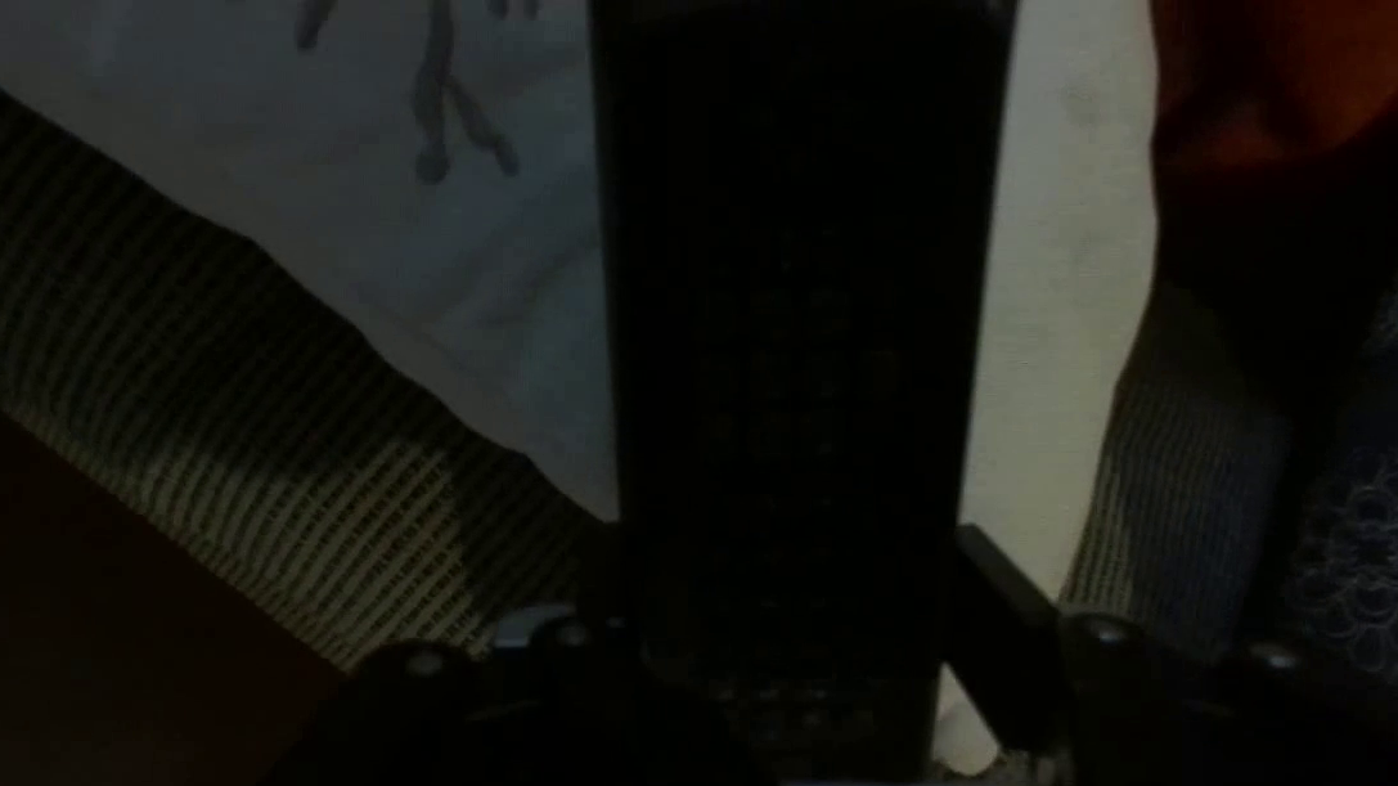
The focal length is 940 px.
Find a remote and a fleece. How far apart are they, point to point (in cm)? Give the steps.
Remote: at (800, 323), depth ≈ 12.3 cm
Fleece: at (1286, 79), depth ≈ 38.6 cm
Offset across the image ≈ 28.8 cm
Depth offset = 38.6 − 12.3 = 26.3 cm
Straight-line distance = √(offset across the image² + depth offset²) = √(28.8² + 26.3²) = 39.0 cm
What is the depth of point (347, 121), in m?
0.162
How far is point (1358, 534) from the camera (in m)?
0.360
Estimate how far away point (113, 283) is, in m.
0.227
